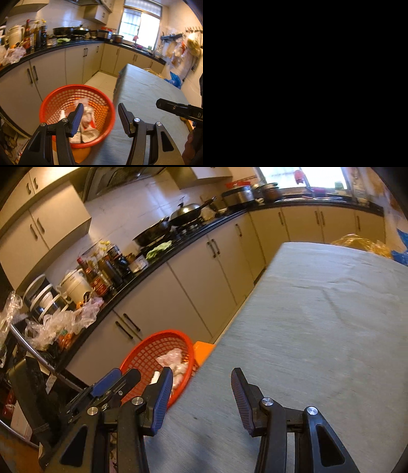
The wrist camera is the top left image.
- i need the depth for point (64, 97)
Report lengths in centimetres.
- 25.7cm
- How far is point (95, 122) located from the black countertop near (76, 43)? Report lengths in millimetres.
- 827mm
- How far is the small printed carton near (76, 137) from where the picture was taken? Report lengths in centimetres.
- 19.6cm
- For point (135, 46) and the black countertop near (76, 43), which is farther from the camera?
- point (135, 46)
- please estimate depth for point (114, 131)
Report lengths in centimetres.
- 15.7cm
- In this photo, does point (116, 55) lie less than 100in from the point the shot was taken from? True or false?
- true
